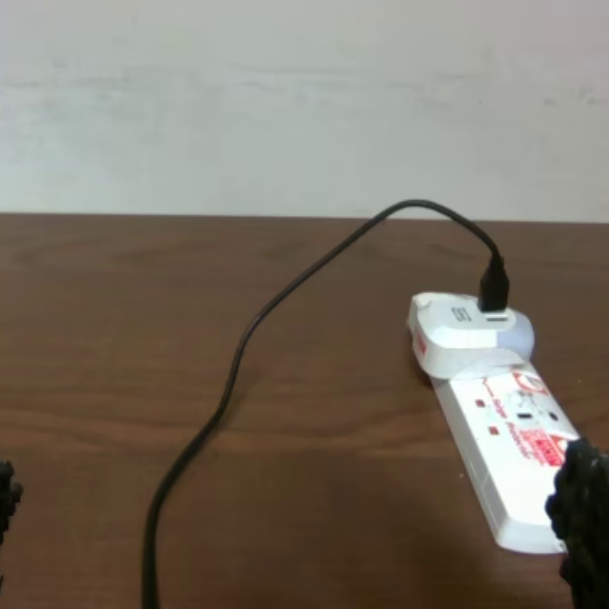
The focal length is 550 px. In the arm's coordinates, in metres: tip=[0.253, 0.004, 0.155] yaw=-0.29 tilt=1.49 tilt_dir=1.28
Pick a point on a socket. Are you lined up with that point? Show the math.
Socket: pixel (503, 430)
Where the gripper would land, going straight down: below the picture
Offset right in the picture ≈ 0.124 m
Offset up in the picture ≈ 0.156 m
Picture right, in the arm's axes = (cos(yaw), sin(yaw)) = (cos(-0.29), sin(-0.29)) = (0.958, -0.286)
Picture up, in the arm's axes = (-sin(yaw), cos(yaw)) = (0.286, 0.958)
Move = offset right × picture right + offset up × picture up = 0.124 × (0.958, -0.286) + 0.156 × (0.286, 0.958) = (0.163, 0.114) m
Target = tip + move = (0.253, 0.004) + (0.163, 0.114) = (0.416, 0.118) m
Distance to move = √(0.163² + 0.114²) = 0.199 m
Lined up (within 0.02 m)? 0.199 ≥ 0.02, so no
